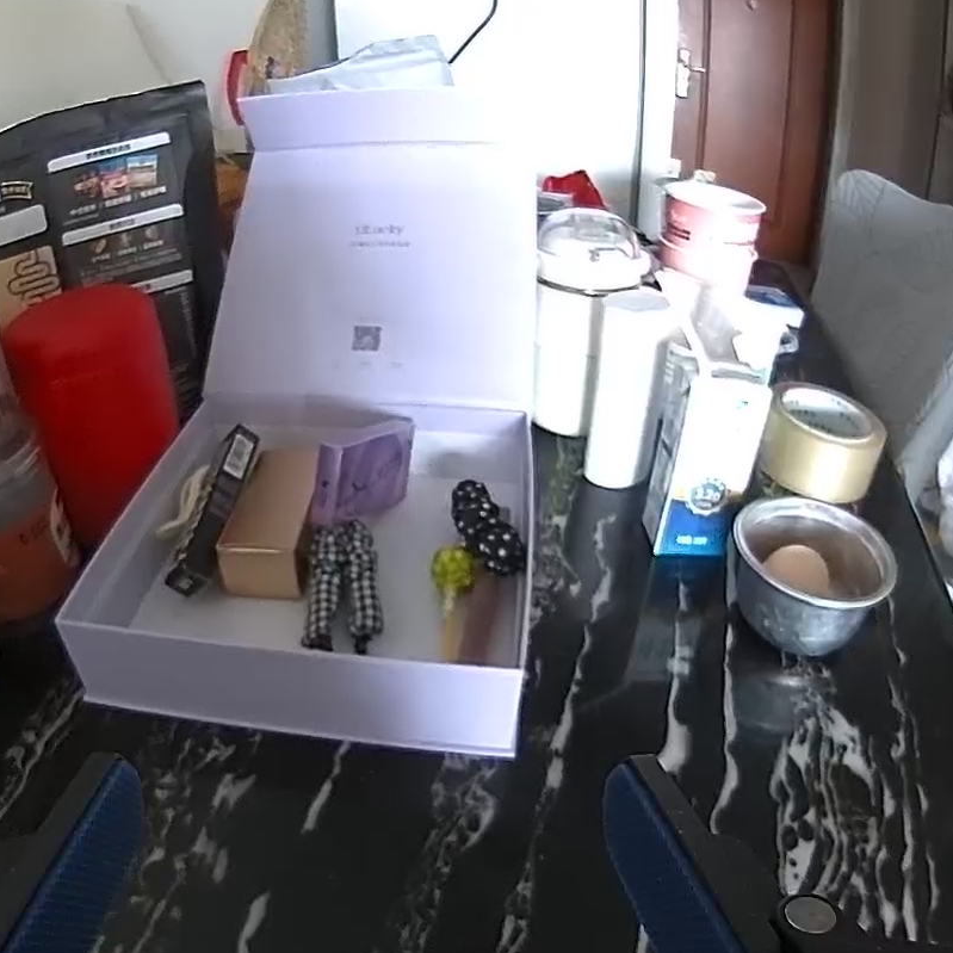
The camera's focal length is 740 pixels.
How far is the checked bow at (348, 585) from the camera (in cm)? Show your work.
Physical span ≈ 3.9 cm
Opposite edges: (306, 583), (379, 588)
Span in pixels = sqrt((379 - 306)^2 + (588 - 583)^2) = 73 px
Distance = focal length * physical span / span in pixels = 740 * 3.9 / 73 = 39.5 cm
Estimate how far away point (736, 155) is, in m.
3.055
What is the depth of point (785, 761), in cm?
31.4
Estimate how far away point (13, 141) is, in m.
0.399
